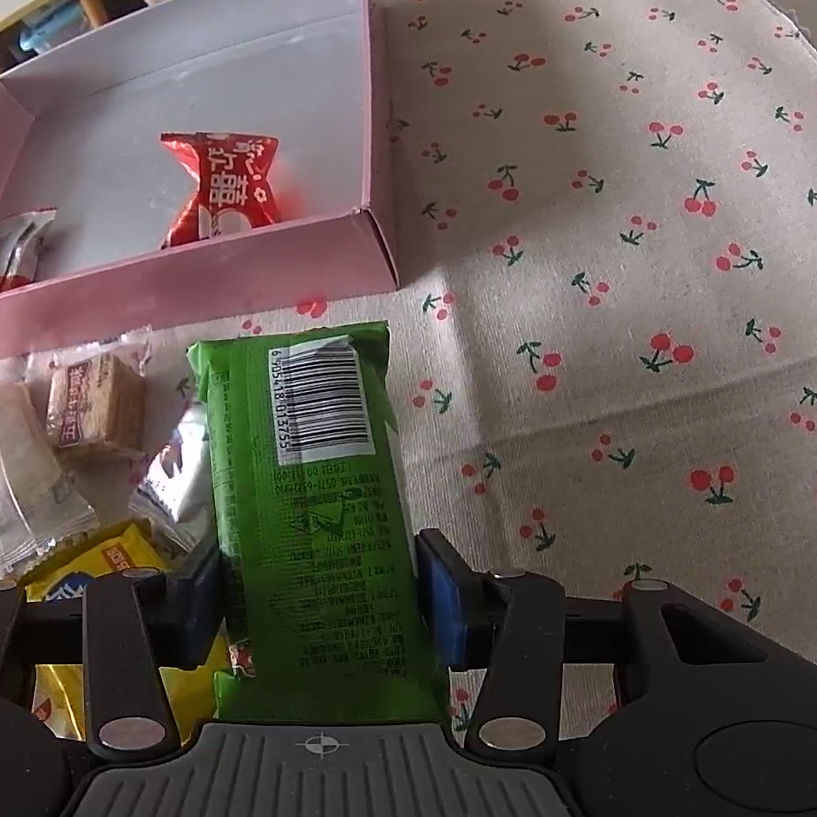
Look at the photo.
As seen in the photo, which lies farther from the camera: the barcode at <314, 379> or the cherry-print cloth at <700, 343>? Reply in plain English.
Measured from the camera, the farther of the barcode at <314, 379> and the cherry-print cloth at <700, 343> is the cherry-print cloth.
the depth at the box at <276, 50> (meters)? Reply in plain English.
The camera sees the box at <276, 50> at a depth of 0.323 m.
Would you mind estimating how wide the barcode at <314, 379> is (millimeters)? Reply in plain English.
In reality, the barcode at <314, 379> is 19 mm wide.
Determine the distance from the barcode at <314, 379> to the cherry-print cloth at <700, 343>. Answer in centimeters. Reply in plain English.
Measured point to point, the barcode at <314, 379> and the cherry-print cloth at <700, 343> are 13.1 cm apart.
